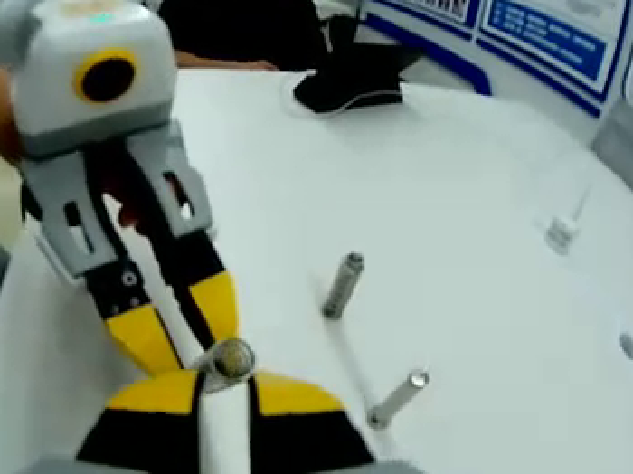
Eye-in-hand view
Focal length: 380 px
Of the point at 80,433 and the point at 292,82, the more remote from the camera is the point at 292,82.
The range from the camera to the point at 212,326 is 0.149 metres.
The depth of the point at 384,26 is 3.439 metres.
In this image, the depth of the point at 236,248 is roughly 0.310 metres.
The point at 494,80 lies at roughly 2.358 metres from the camera.
